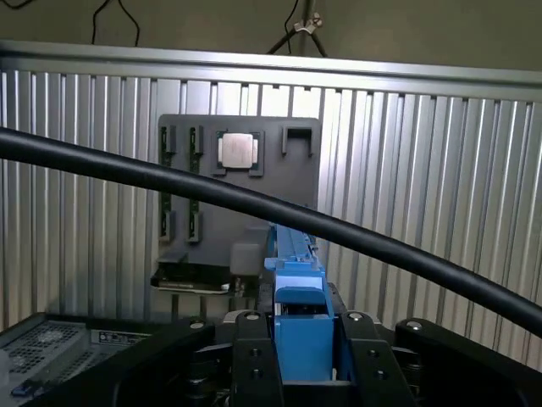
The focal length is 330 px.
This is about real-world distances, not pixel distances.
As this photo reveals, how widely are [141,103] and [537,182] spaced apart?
1.708 feet

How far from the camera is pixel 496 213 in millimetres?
428

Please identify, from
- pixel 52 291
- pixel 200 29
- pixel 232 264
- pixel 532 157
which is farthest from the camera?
pixel 200 29

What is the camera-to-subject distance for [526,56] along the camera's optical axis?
124.1 cm

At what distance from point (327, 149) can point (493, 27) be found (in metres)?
1.269

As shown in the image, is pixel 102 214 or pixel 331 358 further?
pixel 102 214

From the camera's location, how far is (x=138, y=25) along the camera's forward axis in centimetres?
123.9

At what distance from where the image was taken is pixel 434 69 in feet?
1.359

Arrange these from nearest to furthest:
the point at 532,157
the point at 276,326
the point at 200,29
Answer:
the point at 276,326 < the point at 532,157 < the point at 200,29

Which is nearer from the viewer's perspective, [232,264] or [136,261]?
[232,264]

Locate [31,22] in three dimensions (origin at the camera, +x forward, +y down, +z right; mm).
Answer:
(1237, -692, -896)

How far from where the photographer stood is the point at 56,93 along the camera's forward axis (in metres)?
0.430

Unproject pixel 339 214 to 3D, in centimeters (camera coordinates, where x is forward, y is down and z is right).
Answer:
(43.4, 1.0, 8.9)

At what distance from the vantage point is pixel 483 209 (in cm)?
43.0

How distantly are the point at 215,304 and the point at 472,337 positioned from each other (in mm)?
347

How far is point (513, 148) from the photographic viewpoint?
1.383 feet

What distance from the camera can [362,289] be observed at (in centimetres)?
44.3

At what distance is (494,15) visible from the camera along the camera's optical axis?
4.066 feet

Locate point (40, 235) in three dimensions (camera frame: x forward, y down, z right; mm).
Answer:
(447, 38, -312)

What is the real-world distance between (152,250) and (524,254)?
0.490 meters

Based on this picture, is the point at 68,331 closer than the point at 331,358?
No

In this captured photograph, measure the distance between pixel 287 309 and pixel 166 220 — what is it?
1.060 ft

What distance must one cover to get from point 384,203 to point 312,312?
340 millimetres
